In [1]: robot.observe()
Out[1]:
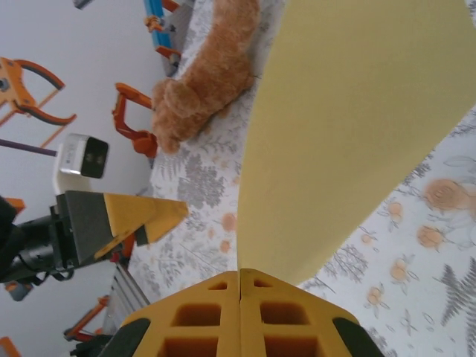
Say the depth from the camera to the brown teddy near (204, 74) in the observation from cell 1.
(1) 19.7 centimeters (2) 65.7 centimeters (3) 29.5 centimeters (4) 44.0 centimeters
4

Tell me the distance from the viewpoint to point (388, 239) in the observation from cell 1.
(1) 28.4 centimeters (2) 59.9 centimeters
1

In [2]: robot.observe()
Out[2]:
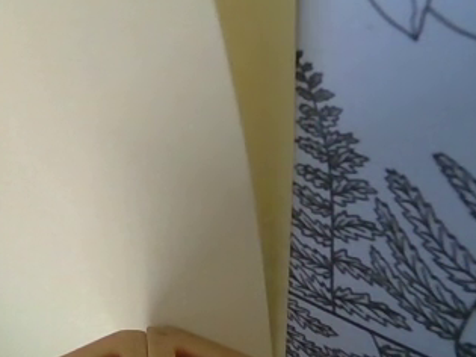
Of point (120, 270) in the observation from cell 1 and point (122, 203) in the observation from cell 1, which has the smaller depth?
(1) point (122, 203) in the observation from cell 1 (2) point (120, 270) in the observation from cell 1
1

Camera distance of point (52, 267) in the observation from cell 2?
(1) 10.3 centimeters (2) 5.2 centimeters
1

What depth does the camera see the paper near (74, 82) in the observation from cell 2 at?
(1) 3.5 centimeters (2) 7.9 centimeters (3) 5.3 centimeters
2

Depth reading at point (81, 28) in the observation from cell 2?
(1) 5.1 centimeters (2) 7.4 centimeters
2

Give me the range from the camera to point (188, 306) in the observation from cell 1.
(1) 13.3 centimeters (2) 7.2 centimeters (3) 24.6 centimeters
2

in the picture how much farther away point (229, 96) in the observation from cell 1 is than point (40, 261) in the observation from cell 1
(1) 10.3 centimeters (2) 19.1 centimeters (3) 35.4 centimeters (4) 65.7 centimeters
2

